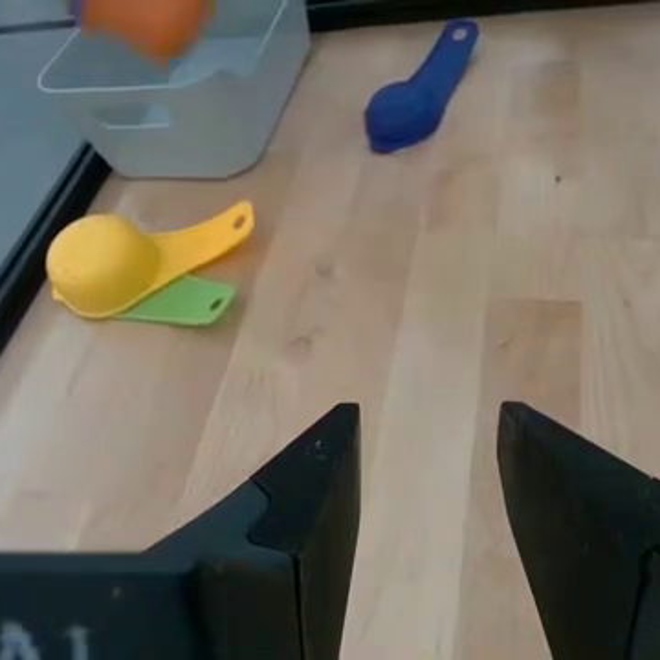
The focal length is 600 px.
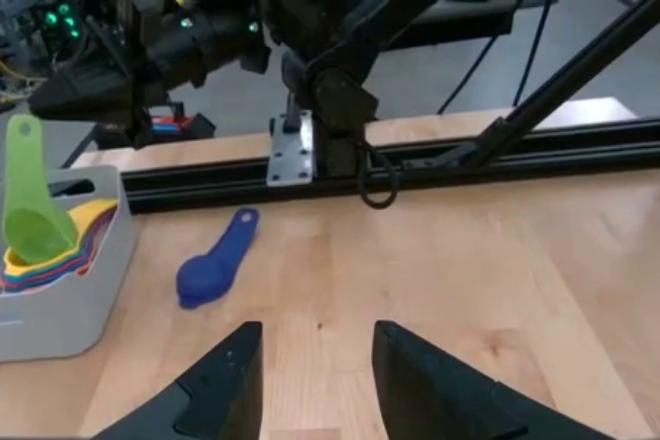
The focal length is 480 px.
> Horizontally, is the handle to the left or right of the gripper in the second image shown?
Left
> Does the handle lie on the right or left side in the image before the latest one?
Right
